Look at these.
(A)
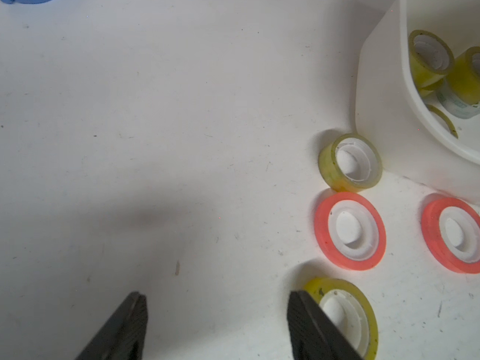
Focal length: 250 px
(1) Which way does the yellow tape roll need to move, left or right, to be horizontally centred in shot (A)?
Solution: Left
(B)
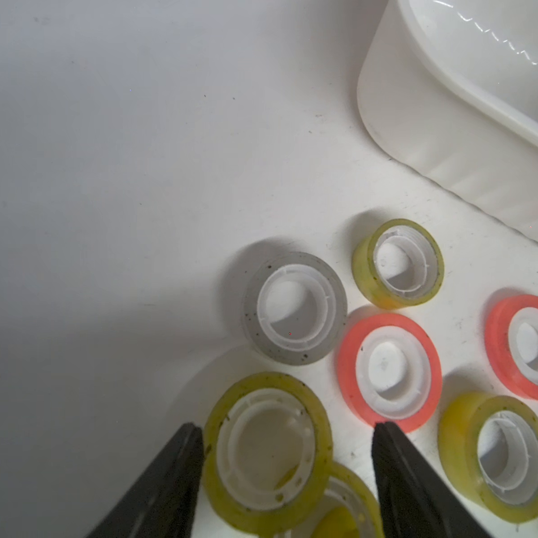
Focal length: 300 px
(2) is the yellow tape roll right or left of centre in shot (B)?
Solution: Right
